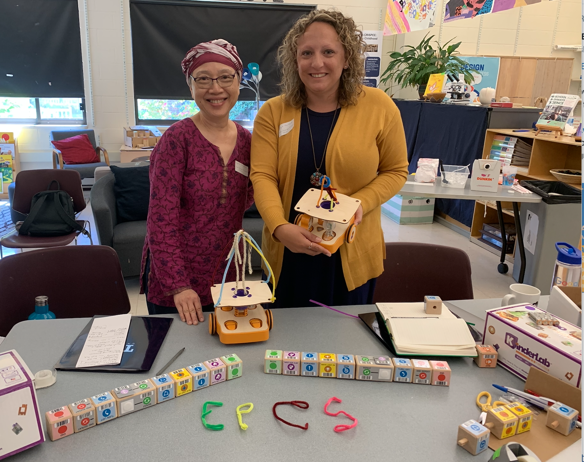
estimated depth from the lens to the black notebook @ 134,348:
182.7 centimeters
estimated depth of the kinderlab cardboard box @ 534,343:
173.7 centimeters
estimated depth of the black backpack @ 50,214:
379.8 centimeters
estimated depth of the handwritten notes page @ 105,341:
185.2 centimeters
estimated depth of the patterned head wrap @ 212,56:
198.6 centimeters
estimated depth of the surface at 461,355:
182.6 centimeters
